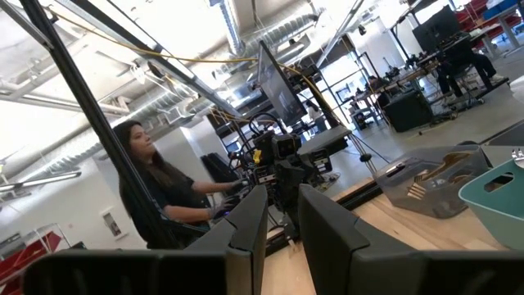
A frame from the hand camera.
Query: Which horizontal and vertical shift centers the end effector on the teal bin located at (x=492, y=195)?
(A) left by 32 centimetres / up by 14 centimetres (B) left by 32 centimetres / down by 14 centimetres (C) right by 32 centimetres / down by 14 centimetres (D) right by 32 centimetres / up by 14 centimetres
Result: C
Query: find the forward offset of the teal bin from the fingertips along the gripper's axis
(A) 103 centimetres (B) 24 centimetres (C) 49 centimetres
Result: B
